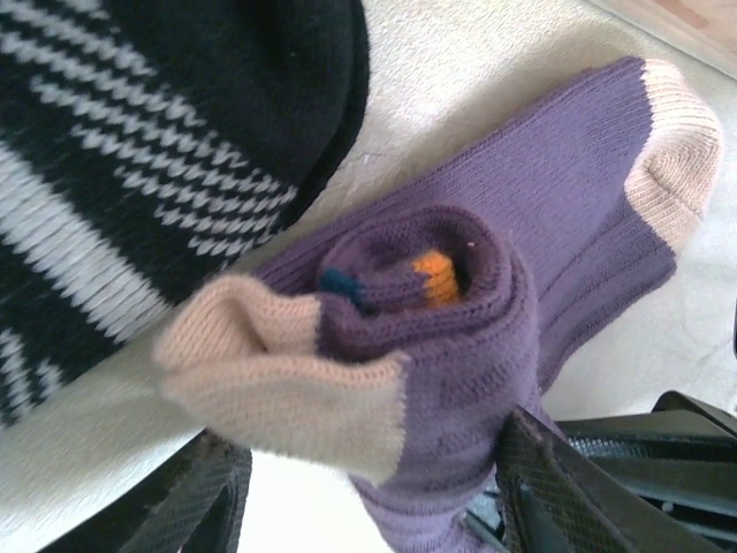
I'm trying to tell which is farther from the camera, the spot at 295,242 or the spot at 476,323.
The spot at 295,242
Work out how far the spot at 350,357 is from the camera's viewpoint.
Around 7.5 centimeters
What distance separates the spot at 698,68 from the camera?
Around 16.6 centimeters
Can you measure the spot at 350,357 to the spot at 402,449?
Around 1.7 centimeters
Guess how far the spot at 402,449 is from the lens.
Around 7.4 centimeters
